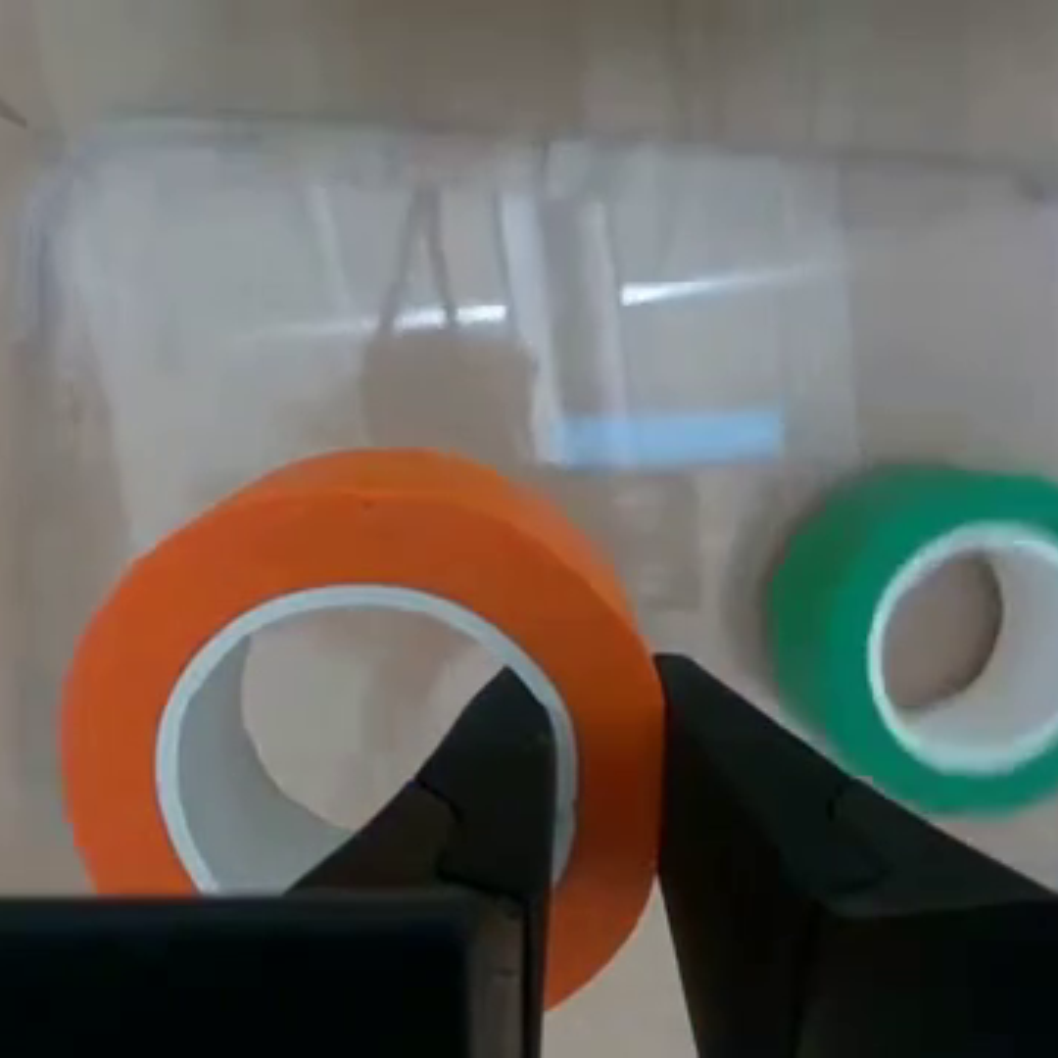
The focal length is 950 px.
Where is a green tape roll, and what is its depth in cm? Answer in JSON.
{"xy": [997, 747], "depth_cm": 16.8}
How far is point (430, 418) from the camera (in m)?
0.177
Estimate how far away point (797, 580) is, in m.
0.179
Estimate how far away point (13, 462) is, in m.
0.171
